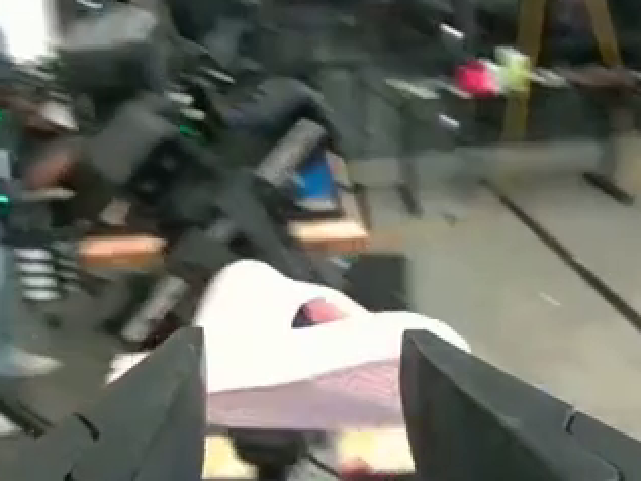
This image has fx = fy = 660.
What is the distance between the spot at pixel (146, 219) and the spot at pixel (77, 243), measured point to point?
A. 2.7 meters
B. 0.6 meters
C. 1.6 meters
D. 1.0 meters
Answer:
C
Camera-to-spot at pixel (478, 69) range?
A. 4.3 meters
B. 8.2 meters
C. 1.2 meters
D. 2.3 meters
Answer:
A
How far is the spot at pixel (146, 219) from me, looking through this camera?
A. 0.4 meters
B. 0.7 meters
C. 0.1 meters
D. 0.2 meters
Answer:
A
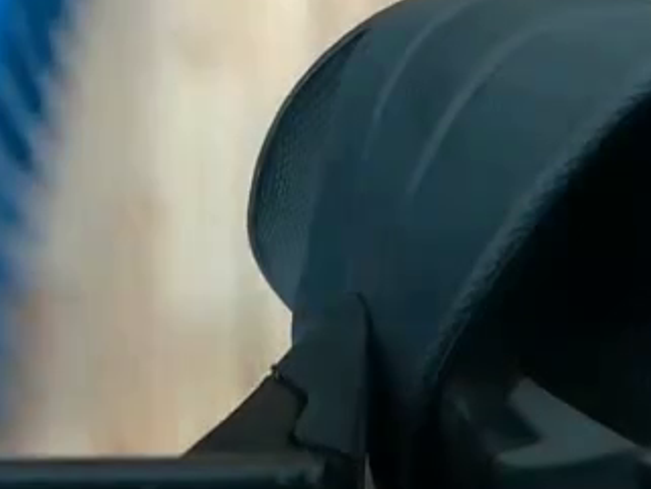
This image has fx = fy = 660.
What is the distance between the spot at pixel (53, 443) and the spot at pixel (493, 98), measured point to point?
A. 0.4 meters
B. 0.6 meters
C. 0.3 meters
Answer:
C
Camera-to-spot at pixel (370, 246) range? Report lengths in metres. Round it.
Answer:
0.1 meters.
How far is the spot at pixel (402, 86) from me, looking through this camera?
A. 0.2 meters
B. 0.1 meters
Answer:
B
